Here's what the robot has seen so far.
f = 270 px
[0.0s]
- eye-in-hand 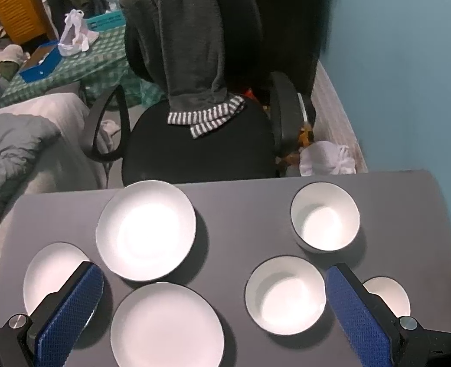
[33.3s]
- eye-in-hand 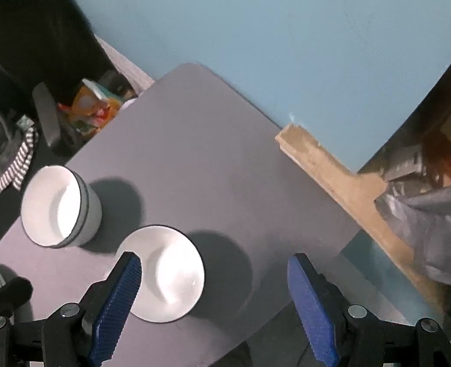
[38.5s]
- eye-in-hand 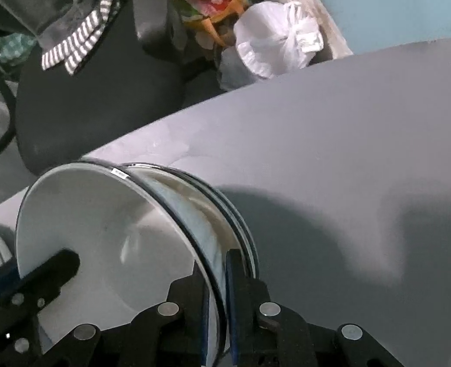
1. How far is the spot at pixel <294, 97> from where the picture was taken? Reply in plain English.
Measured from the camera, the spot at pixel <294, 97> is 17.3 centimeters away.
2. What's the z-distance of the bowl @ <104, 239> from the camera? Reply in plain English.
The bowl @ <104, 239> lies at roughly 14.4 centimeters from the camera.
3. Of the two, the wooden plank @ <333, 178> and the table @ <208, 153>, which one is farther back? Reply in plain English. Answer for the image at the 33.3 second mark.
In terms of distance to the camera, between the wooden plank @ <333, 178> and the table @ <208, 153> the larger belongs to the table.
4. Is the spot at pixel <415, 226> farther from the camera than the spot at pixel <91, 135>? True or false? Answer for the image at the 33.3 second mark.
False
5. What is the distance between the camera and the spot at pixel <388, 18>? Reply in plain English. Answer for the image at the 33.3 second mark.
The distance from the camera to the spot at pixel <388, 18> is 11.9 centimeters.
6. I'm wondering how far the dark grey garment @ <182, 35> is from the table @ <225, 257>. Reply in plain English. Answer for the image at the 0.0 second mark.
The dark grey garment @ <182, 35> lies at a distance from the table @ <225, 257> of about 63.4 centimeters.
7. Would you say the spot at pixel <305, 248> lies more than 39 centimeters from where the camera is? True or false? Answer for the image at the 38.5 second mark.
False
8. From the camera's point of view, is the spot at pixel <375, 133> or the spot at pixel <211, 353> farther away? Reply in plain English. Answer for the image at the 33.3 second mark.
Out of the spot at pixel <211, 353> and the spot at pixel <375, 133>, the one further from the camera is the spot at pixel <211, 353>.
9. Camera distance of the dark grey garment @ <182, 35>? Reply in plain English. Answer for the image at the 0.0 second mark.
Seen from the camera, the dark grey garment @ <182, 35> lies at a depth of 69.2 centimeters.
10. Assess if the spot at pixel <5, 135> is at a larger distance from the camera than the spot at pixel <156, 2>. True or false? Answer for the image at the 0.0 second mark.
True
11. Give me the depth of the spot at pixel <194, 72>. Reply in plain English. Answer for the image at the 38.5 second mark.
From where the picture was taken, the spot at pixel <194, 72> is about 73.3 centimeters away.
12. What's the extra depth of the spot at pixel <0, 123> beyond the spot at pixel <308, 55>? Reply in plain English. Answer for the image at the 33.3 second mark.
The depth gap between the spot at pixel <308, 55> and the farther spot at pixel <0, 123> is 38.5 centimeters.
